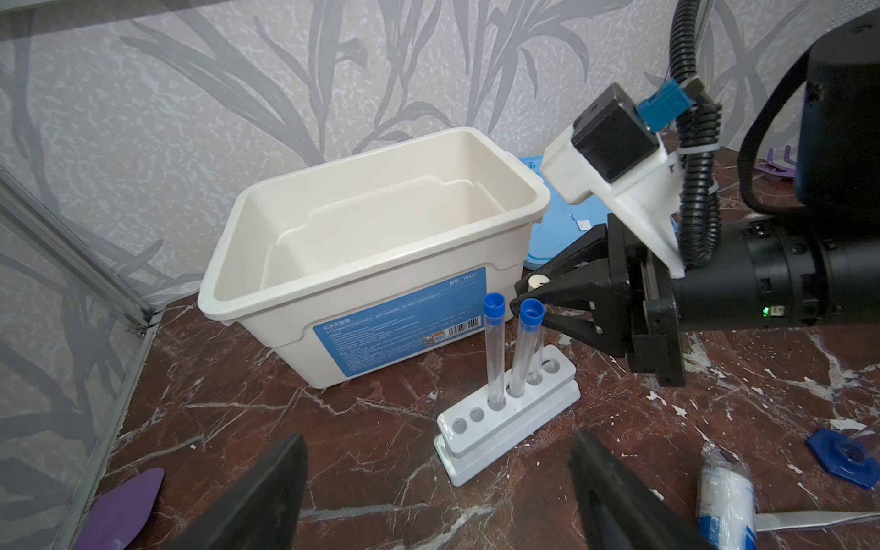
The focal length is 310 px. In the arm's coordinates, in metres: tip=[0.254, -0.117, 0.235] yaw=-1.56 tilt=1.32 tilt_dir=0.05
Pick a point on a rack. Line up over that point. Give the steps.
Rack: pixel (505, 425)
Going straight down, the gripper lands: below the image
Gap right in the image ≈ 0.038 m
Gap up in the image ≈ 0.089 m
Image right, in the arm's axes = (cos(yaw), sin(yaw)) = (cos(-1.56), sin(-1.56)) = (0.011, -1.000)
Image up, in the arm's axes = (-sin(yaw), cos(yaw)) = (1.000, 0.011)
Move = gap right × image right + gap up × image up = 0.038 × (0.011, -1.000) + 0.089 × (1.000, 0.011) = (0.089, -0.037) m
Target = tip + move = (0.254, -0.117) + (0.089, -0.037) = (0.343, -0.154) m
Length of the move = √(0.089² + (-0.037)²) = 0.096 m
Lined up before moving (within 0.02 m)? 0.096 ≥ 0.02, so no
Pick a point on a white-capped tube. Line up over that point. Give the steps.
White-capped tube: pixel (537, 283)
Going straight down, the gripper lands: below the image
Gap right in the image ≈ 0.068 m
Gap up in the image ≈ 0.131 m
Image right, in the arm's axes = (cos(yaw), sin(yaw)) = (cos(-1.56), sin(-1.56)) = (0.011, -1.000)
Image up, in the arm's axes = (-sin(yaw), cos(yaw)) = (1.000, 0.011)
Move = gap right × image right + gap up × image up = 0.068 × (0.011, -1.000) + 0.131 × (1.000, 0.011) = (0.132, -0.067) m
Target = tip + move = (0.254, -0.117) + (0.132, -0.067) = (0.386, -0.184) m
Length of the move = √(0.132² + (-0.067)²) = 0.148 m
Lined up before moving (within 0.02 m)? 0.148 ≥ 0.02, so no
